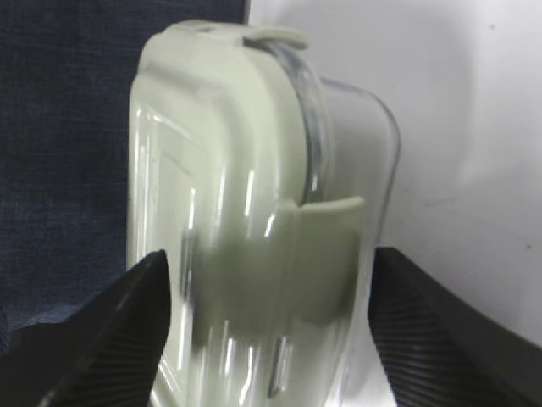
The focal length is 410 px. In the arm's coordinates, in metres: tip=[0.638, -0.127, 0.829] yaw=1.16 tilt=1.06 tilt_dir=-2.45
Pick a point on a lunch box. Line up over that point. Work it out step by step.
Lunch box: at (221, 170)
Where the gripper would land: (268, 275)
Offset right in the picture ≈ 0.011 m, ignoring height (the point only appears left of the landing spot because of the viewpoint)
Offset up in the picture ≈ 0.031 m
Picture right, in the arm's axes = (cos(yaw), sin(yaw)) = (cos(1.16), sin(1.16)) = (0.399, 0.917)
Picture up, in the arm's axes = (-sin(yaw), cos(yaw)) = (-0.917, 0.399)
Move = offset right × picture right + offset up × picture up = 0.011 × (0.399, 0.917) + 0.031 × (-0.917, 0.399) = (-0.024, 0.022) m
New position = tip + move = (0.638, -0.127) + (-0.024, 0.022) = (0.614, -0.105) m
Distance to move = √((-0.024)² + 0.022²) = 0.033 m
Already lined up (within 0.02 m)? 0.033 ≥ 0.02, so no
